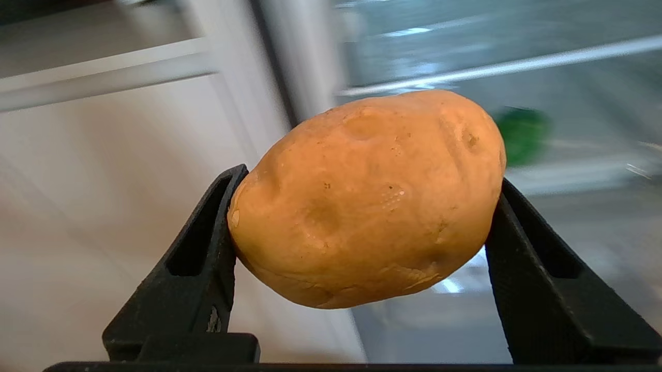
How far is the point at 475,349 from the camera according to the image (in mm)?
973

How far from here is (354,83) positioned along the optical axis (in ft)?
1.697

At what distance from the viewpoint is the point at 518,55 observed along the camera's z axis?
49.8 centimetres

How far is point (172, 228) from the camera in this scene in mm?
696

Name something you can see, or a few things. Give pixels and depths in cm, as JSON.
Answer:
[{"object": "blurred green bell pepper", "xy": [522, 136], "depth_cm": 53.7}]

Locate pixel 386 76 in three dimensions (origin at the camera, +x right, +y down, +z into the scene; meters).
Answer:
(0.081, -0.168, 0.510)

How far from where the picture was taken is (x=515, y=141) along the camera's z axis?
0.540 meters

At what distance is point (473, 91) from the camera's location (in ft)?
1.756

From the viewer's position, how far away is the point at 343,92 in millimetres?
526

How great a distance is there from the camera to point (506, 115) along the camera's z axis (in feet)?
1.830

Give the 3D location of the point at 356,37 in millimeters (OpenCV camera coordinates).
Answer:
(32, -210, 469)
